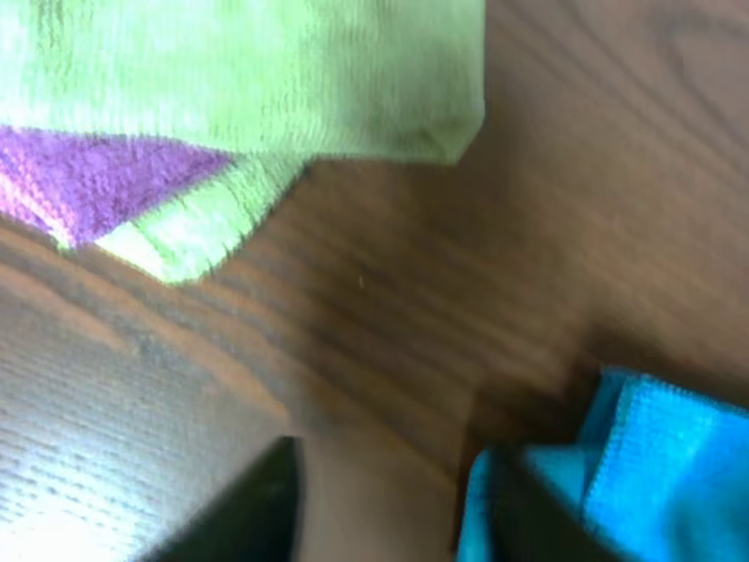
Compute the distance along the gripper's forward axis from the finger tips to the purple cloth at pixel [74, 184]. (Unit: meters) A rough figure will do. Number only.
0.06

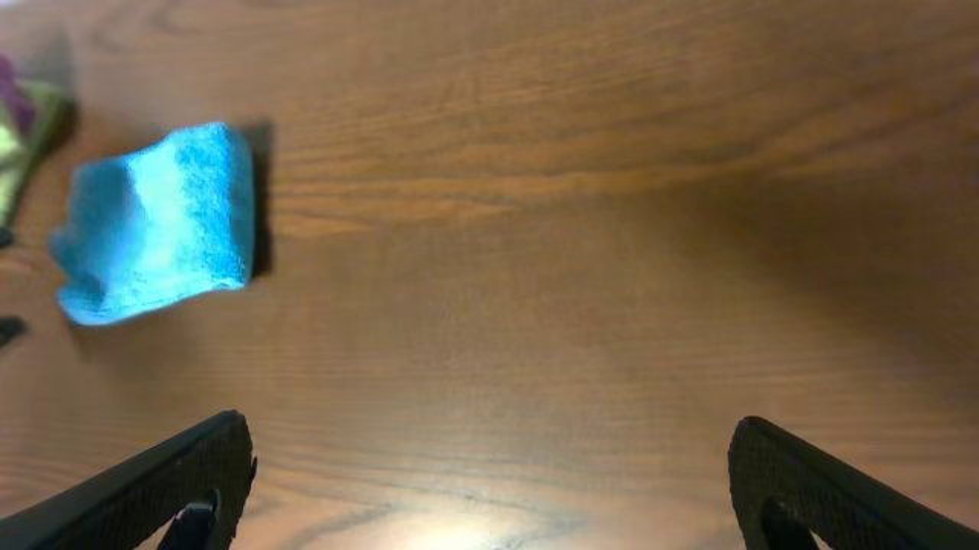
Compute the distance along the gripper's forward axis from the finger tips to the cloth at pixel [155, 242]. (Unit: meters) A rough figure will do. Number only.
0.25

